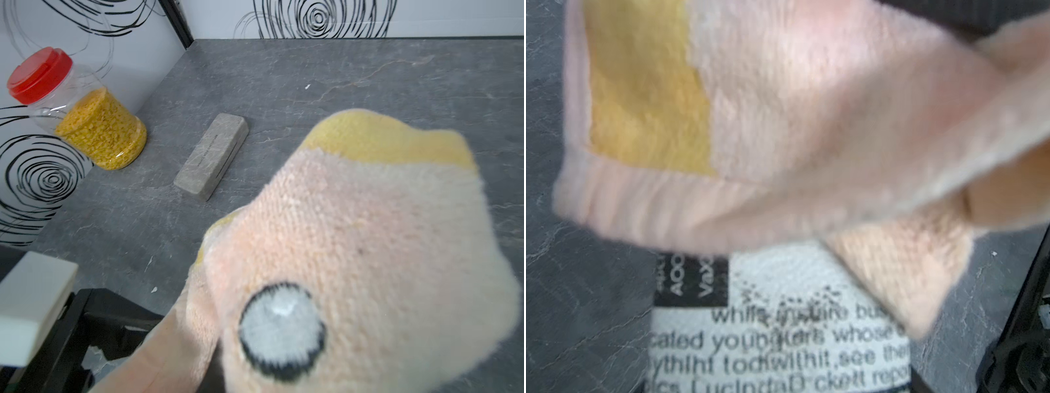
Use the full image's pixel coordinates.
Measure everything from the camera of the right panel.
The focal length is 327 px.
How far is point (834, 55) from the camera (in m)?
0.069
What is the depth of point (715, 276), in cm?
6.9
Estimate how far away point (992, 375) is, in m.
0.290
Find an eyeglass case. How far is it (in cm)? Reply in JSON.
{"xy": [775, 367], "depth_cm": 6.6}
